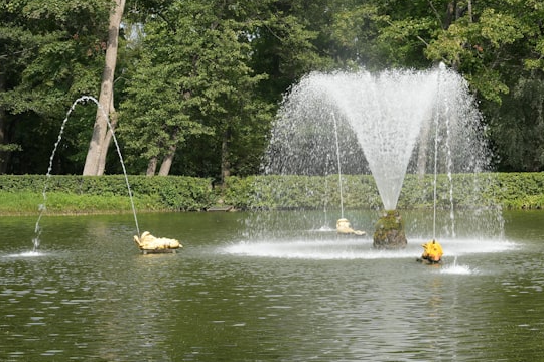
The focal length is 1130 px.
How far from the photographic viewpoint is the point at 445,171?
53.1m

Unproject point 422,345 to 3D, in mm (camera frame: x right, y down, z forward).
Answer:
(1889, 2067, 14083)

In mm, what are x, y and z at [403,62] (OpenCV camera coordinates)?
(6553, -5905, 55761)

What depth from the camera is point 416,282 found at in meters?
21.1

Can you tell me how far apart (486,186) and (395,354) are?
36967 mm

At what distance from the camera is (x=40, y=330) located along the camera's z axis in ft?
53.2

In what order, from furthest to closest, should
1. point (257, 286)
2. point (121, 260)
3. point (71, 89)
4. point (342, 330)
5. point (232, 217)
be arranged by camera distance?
point (71, 89) → point (232, 217) → point (121, 260) → point (257, 286) → point (342, 330)

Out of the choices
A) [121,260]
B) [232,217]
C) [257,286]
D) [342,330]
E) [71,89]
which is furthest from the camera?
[71,89]

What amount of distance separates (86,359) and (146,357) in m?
0.72

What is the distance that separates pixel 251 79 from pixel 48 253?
28302 mm

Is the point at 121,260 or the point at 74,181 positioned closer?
the point at 121,260

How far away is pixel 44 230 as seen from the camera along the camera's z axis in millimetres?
38028

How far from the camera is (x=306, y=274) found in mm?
23007

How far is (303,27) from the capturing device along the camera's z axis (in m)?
59.8

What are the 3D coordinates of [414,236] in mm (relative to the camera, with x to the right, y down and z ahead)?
(4221, 1658, 33197)

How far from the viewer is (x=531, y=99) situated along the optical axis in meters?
53.4

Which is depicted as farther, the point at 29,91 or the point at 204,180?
the point at 29,91

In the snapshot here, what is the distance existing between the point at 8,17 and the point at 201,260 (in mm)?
41449

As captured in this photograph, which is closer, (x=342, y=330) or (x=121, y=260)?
(x=342, y=330)

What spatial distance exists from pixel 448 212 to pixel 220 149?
67.4 feet

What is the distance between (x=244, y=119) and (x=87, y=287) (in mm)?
36858

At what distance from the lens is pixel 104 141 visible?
55.5 meters

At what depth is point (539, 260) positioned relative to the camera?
983 inches
